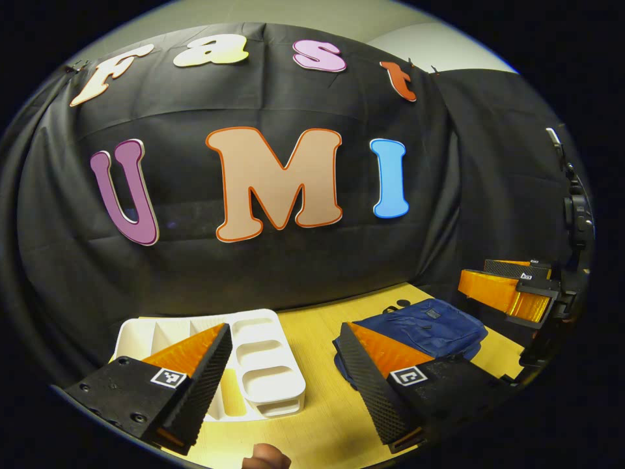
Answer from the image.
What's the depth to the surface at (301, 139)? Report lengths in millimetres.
392
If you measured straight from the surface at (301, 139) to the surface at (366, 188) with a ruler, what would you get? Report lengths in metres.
0.197
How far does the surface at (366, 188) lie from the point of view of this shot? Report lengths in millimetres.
474
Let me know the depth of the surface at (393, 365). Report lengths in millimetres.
74
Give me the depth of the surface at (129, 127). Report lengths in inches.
9.9
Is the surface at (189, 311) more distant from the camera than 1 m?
No.
